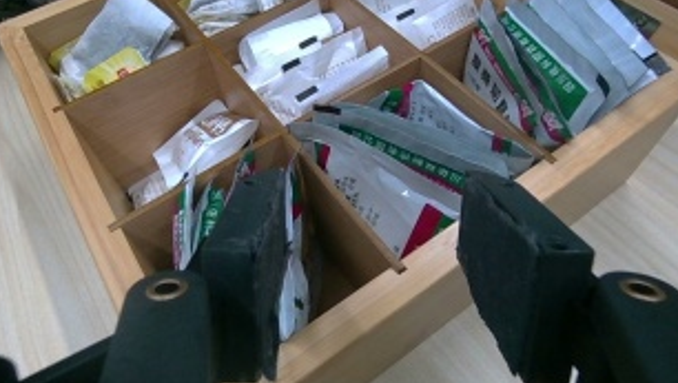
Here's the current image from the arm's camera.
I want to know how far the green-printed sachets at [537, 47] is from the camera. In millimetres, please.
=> 197 mm
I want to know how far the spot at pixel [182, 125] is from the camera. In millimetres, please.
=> 243 mm
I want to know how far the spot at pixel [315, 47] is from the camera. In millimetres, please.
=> 232 mm
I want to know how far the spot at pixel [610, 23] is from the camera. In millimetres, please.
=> 190 mm
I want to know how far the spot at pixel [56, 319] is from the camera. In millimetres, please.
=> 225 mm
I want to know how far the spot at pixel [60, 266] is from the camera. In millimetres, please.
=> 240 mm
